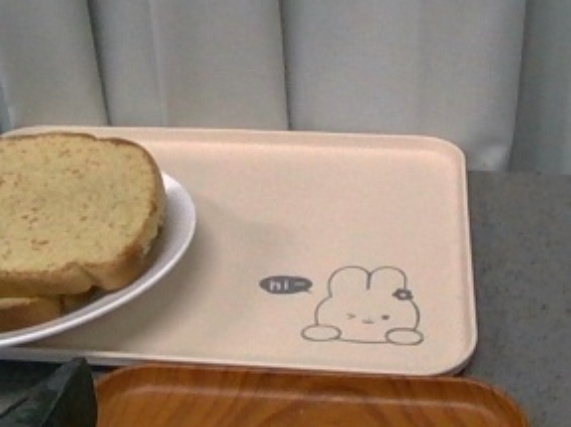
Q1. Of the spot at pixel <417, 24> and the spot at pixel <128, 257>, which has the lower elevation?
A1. spot at pixel <128, 257>

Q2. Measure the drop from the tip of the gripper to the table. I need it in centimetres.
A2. 23.8

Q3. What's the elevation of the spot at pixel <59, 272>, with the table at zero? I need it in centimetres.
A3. 5.8

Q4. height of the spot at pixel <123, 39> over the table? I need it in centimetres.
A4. 9.0

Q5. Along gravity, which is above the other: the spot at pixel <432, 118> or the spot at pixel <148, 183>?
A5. spot at pixel <148, 183>

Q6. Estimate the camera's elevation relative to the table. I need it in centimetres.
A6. 31.0

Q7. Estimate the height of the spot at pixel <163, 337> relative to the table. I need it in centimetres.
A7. 0.0

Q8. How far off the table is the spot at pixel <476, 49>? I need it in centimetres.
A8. 9.3

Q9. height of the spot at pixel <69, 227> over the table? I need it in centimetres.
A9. 6.4

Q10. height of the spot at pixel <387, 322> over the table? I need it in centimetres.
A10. 0.0

